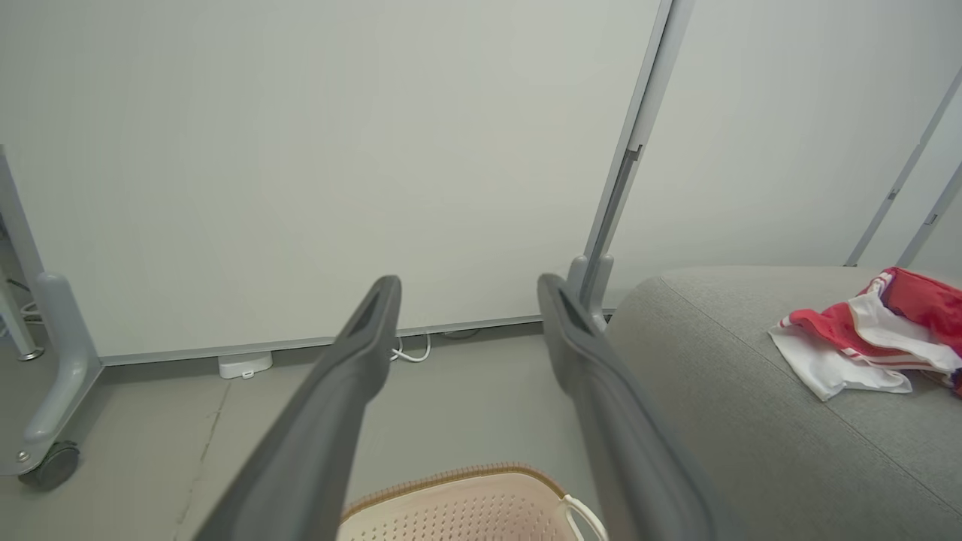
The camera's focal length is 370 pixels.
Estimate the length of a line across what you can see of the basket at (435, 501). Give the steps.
Physical size: about 25.0 cm
Edge pixels: (355, 501), (580, 501)
Size in the image = 580 - 355 = 225 px
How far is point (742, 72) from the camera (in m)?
0.755
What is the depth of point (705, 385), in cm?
46.7
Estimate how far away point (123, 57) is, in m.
0.430
